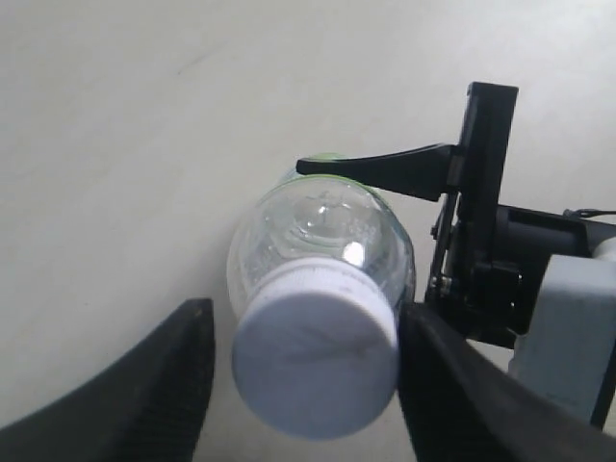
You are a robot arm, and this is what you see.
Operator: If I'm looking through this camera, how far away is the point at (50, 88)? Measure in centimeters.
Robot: Looks like 34.7 cm.
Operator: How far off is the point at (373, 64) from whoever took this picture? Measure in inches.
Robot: The point at (373, 64) sits about 15.5 in away.
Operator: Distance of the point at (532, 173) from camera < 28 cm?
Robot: No
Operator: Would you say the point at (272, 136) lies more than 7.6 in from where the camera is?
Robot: Yes
